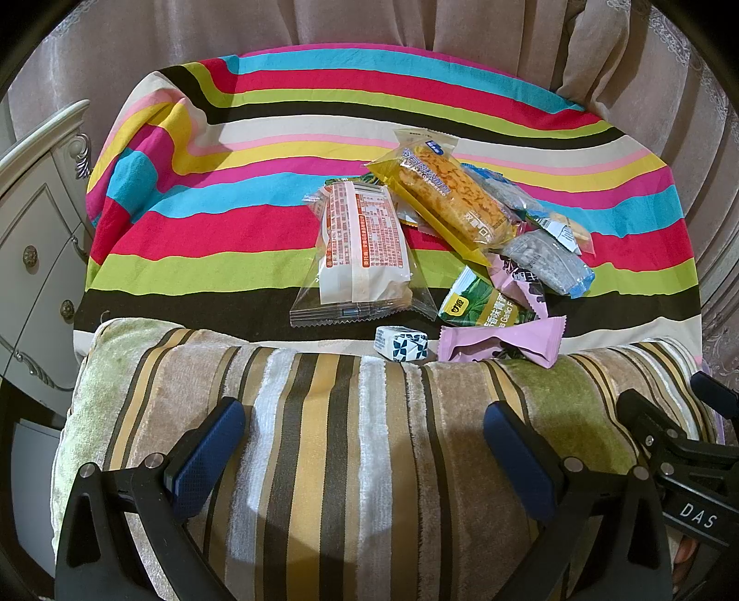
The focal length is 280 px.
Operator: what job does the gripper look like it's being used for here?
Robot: probably picking up packaged snacks
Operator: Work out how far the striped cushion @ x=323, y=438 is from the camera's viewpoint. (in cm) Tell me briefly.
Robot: 9.2cm from the camera.
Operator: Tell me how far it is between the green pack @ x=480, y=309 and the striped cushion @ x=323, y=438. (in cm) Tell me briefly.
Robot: Around 13.4cm.
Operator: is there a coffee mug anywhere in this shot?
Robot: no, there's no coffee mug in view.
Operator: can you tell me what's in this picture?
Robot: a two-jawed black gripper with blue pads is in front of a striped cushion, with a pile of wrapped items on a colorful striped cloth behind it and a pale cabinet off to the left.
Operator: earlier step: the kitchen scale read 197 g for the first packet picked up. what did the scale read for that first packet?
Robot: it read 197 g.
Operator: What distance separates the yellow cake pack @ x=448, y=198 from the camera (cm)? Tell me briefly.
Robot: I'd say 19.2cm.
